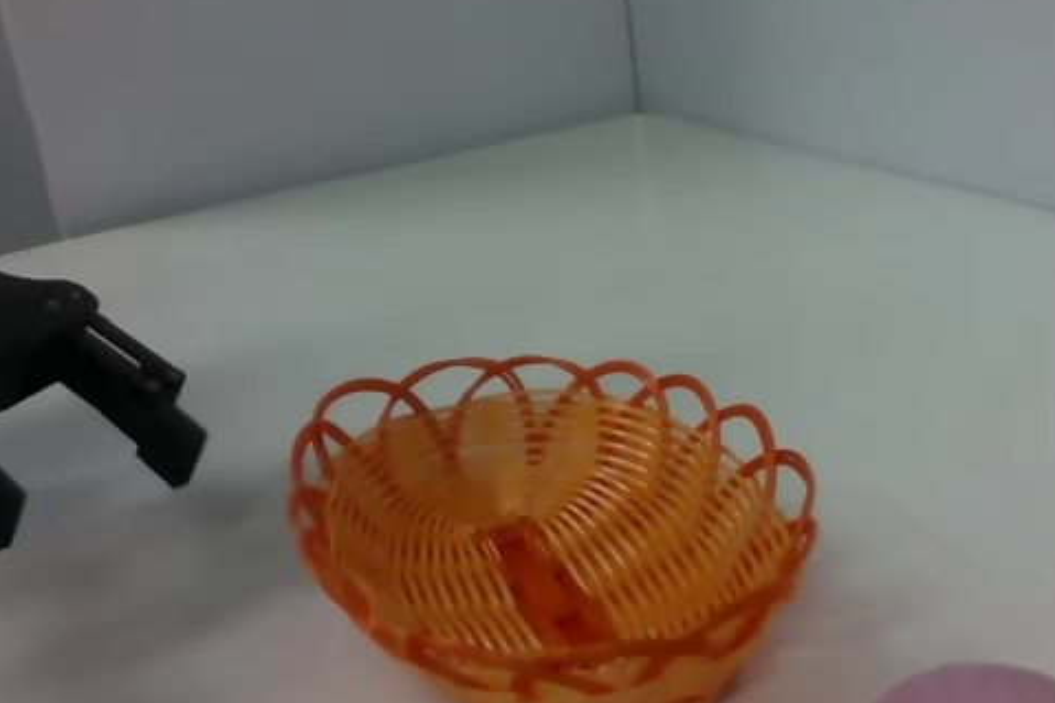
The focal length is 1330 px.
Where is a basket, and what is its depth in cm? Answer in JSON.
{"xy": [419, 527], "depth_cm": 37.7}
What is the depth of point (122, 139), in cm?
77.6
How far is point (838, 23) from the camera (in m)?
0.72
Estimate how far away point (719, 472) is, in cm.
35.6
